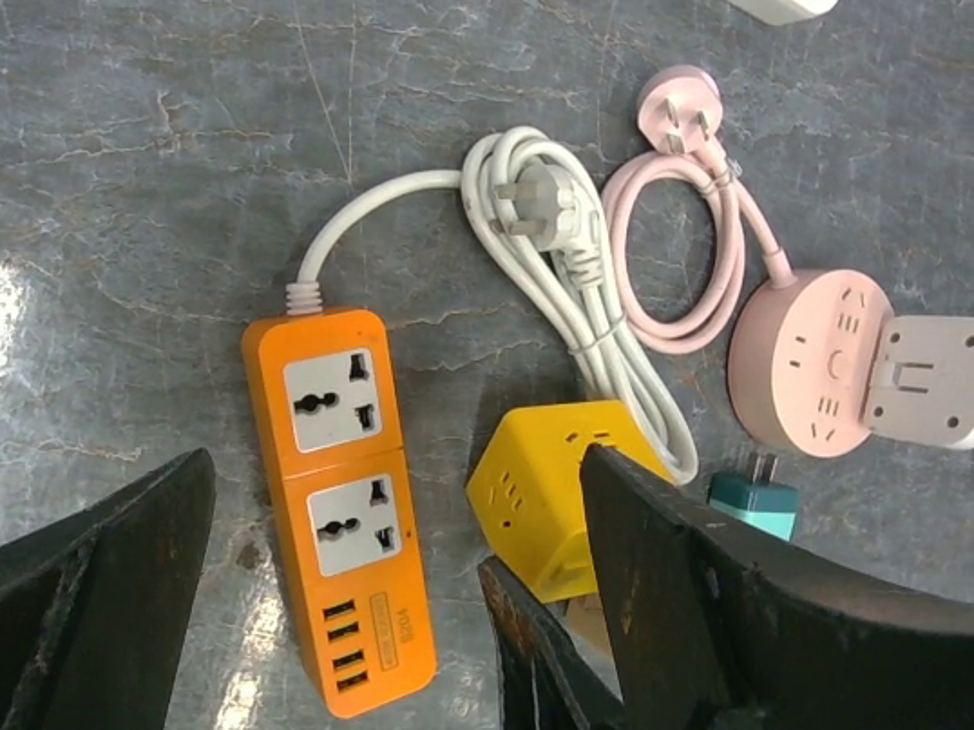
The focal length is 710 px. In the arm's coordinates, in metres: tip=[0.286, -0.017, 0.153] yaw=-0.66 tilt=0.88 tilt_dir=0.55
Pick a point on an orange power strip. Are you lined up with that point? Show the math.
Orange power strip: pixel (319, 375)
Where the gripper would land, going straight down: (275, 408)
Offset right in the image ~ 0.016 m
Offset up in the image ~ 0.011 m
Image right, in the arm's axes = (cos(yaw), sin(yaw)) = (cos(-0.66), sin(-0.66)) = (0.790, -0.613)
Image up, in the arm's axes = (-sin(yaw), cos(yaw)) = (0.613, 0.790)
Move = offset right * image right + offset up * image up = 0.016 * (0.790, -0.613) + 0.011 * (0.613, 0.790) = (0.019, -0.001) m
Goal = tip + move = (0.286, -0.017) + (0.019, -0.001) = (0.305, -0.018) m
Distance to move = sqrt(0.019**2 + (-0.001)**2) = 0.019 m
Lined up (within 0.02 m)? 0.019 < 0.02, so yes
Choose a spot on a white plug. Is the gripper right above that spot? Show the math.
White plug: pixel (920, 401)
Where the gripper would land, going straight down: (275, 408)
Offset right in the image ~ 0.317 m
Offset up in the image ~ -0.011 m
Image right, in the arm's axes = (cos(yaw), sin(yaw)) = (cos(-0.66), sin(-0.66)) = (0.790, -0.613)
Image up, in the arm's axes = (-sin(yaw), cos(yaw)) = (0.613, 0.790)
Move = offset right * image right + offset up * image up = 0.317 * (0.790, -0.613) + (-0.011) * (0.613, 0.790) = (0.244, -0.203) m
Goal = tip + move = (0.286, -0.017) + (0.244, -0.203) = (0.530, -0.220) m
Distance to move = sqrt(0.244**2 + (-0.203)**2) = 0.317 m
Lined up (within 0.02 m)? 0.317 >= 0.02, so no
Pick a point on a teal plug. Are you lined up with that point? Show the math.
Teal plug: pixel (750, 497)
Where the gripper would land, going straight down: (275, 408)
Offset right in the image ~ 0.247 m
Offset up in the image ~ -0.061 m
Image right, in the arm's axes = (cos(yaw), sin(yaw)) = (cos(-0.66), sin(-0.66)) = (0.790, -0.613)
Image up, in the arm's axes = (-sin(yaw), cos(yaw)) = (0.613, 0.790)
Move = offset right * image right + offset up * image up = 0.247 * (0.790, -0.613) + (-0.061) * (0.613, 0.790) = (0.158, -0.200) m
Goal = tip + move = (0.286, -0.017) + (0.158, -0.200) = (0.444, -0.217) m
Distance to move = sqrt(0.158**2 + (-0.200)**2) = 0.255 m
Lined up (within 0.02 m)? 0.255 >= 0.02, so no
